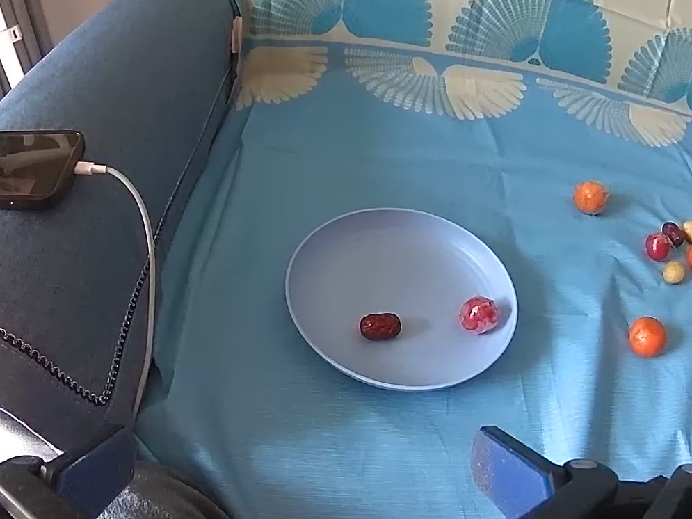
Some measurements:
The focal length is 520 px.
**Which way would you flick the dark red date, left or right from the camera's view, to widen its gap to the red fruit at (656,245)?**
left

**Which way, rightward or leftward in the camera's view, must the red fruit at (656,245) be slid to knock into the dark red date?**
leftward

